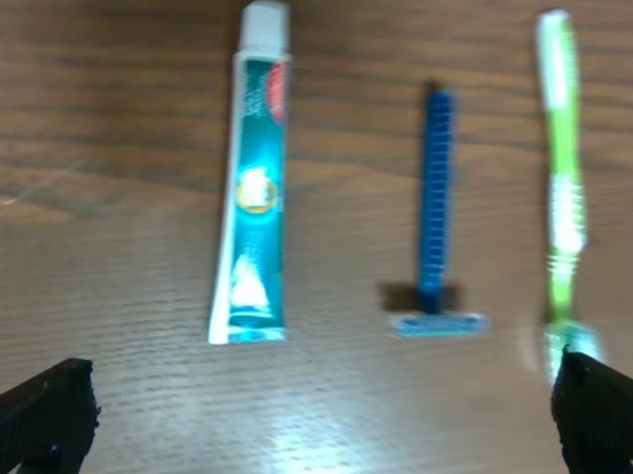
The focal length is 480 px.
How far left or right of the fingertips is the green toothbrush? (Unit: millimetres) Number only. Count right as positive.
126
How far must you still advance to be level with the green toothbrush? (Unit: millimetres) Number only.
116
